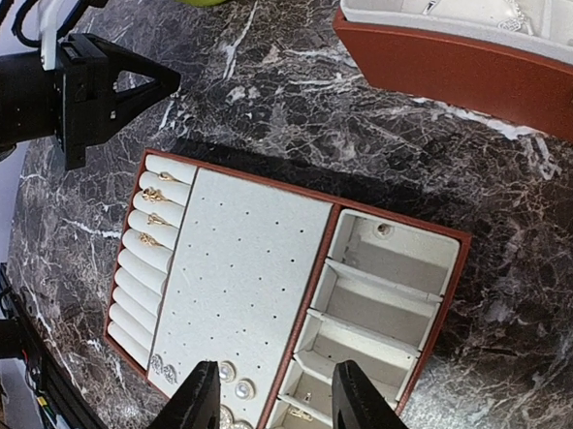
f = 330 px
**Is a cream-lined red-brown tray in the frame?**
yes

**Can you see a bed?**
no

